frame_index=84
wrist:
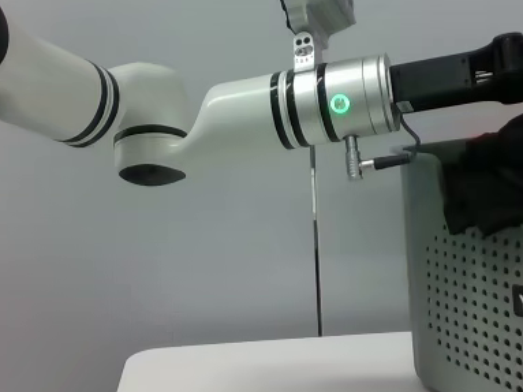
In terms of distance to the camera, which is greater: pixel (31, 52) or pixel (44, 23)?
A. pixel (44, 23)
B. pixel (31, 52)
A
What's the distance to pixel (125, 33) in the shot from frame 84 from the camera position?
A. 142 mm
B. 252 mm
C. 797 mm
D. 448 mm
C
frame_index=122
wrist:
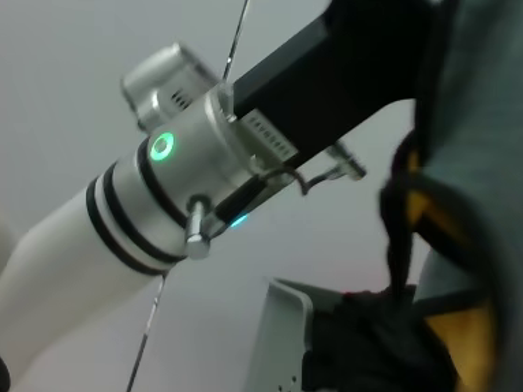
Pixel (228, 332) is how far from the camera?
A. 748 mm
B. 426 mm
A
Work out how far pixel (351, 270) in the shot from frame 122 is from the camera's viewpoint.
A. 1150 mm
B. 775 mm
B
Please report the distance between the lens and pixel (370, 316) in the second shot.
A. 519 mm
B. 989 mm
A
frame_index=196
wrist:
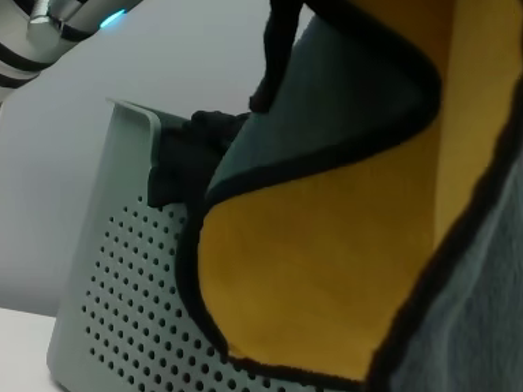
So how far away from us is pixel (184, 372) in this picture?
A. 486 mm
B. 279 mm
A
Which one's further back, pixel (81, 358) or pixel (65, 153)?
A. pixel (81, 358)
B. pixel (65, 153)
B
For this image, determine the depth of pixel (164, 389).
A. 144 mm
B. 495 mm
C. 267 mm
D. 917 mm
B
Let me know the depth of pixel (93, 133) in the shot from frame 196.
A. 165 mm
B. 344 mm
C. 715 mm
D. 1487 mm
C
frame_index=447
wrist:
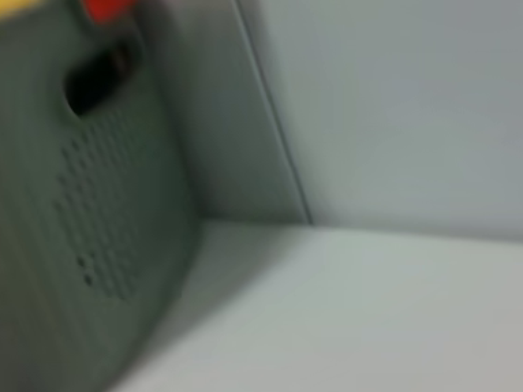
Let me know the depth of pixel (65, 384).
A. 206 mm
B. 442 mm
B
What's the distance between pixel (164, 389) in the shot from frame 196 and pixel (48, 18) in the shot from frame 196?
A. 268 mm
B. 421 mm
A
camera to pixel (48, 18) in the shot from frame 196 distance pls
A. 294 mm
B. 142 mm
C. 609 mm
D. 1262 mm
A
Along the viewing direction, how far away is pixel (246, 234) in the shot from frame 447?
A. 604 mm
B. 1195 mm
A
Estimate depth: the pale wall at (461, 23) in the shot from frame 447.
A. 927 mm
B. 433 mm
B
